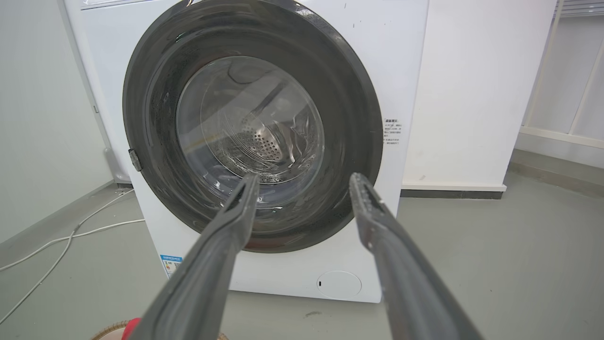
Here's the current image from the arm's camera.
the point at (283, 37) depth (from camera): 343 mm
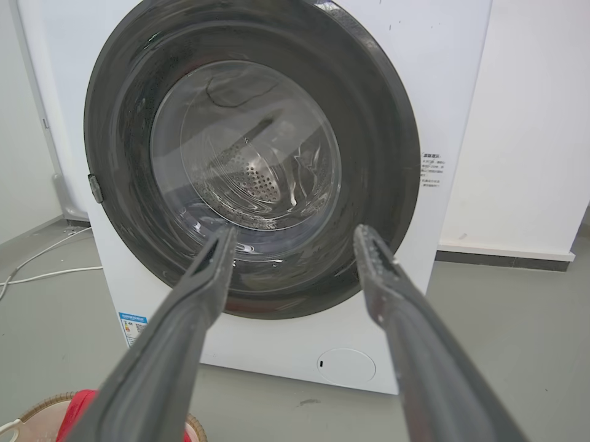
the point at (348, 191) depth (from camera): 423 mm
